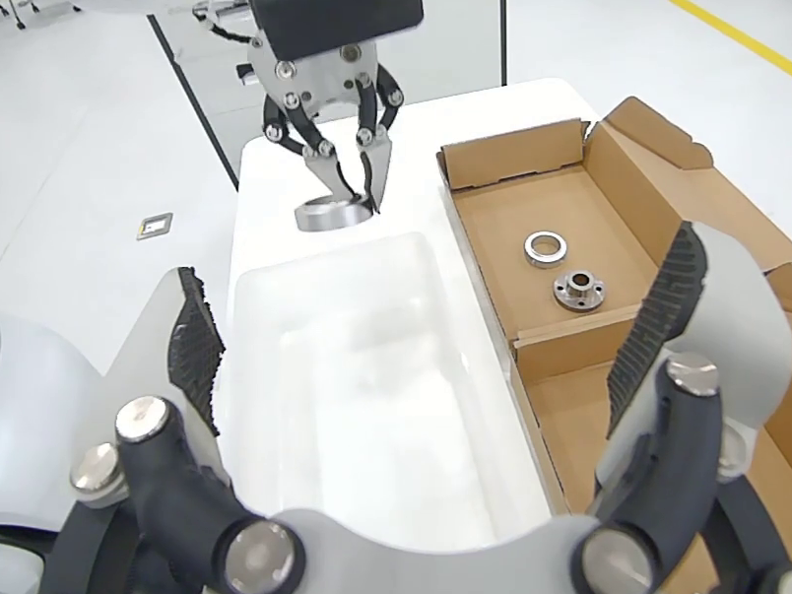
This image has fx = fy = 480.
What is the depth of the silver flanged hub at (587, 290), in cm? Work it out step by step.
Physical size ≈ 5.7 cm
Edge pixels: (554, 290), (605, 290)
Size in the image = 605 − 554 = 51 px
Distance from the camera = focal length × physical size ÷ size in the image = 480 × 5.7 ÷ 51 = 53.6 cm
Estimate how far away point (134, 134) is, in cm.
226.6
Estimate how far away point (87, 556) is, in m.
0.07
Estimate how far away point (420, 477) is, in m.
0.41
